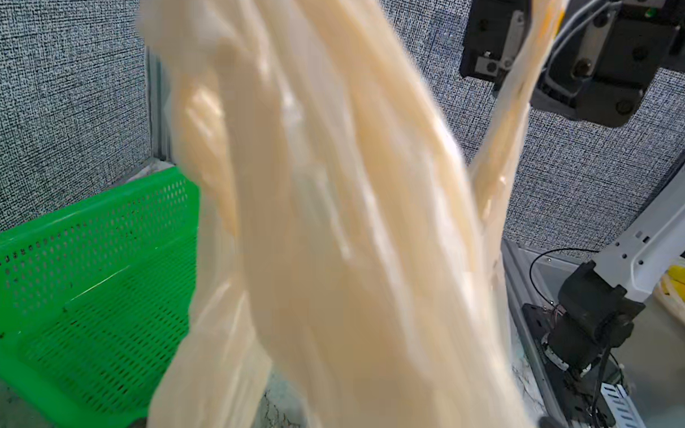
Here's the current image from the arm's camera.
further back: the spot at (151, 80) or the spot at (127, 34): spot at (151, 80)
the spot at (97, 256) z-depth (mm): 451
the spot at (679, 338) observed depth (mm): 708
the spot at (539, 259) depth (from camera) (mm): 803
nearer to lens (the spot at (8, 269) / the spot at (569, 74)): spot at (569, 74)
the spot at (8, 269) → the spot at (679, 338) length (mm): 1025
